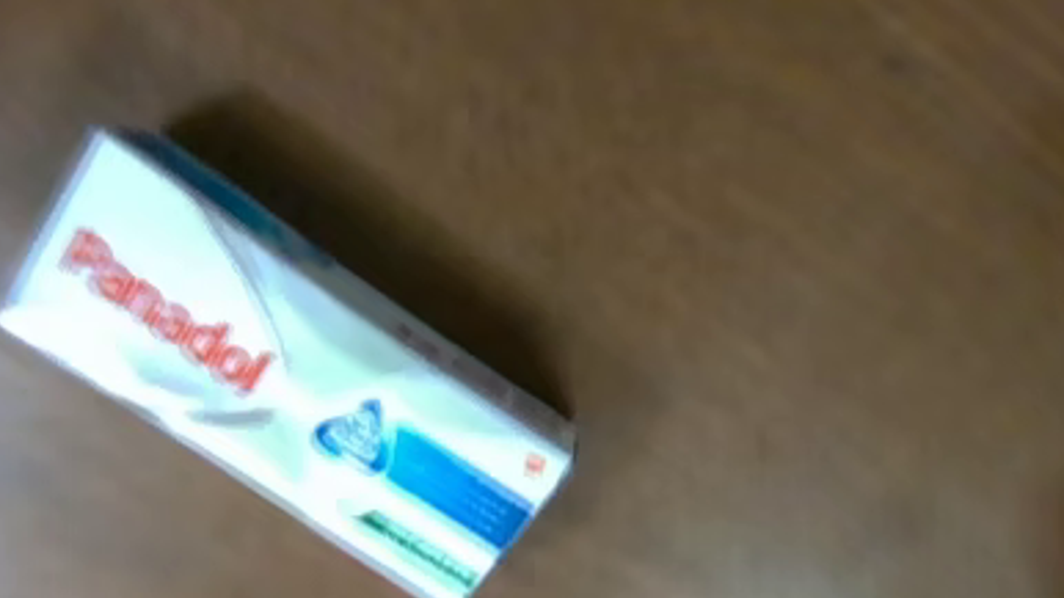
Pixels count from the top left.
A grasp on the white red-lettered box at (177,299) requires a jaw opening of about 2.0 inches.
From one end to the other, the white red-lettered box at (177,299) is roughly 4.7 inches.
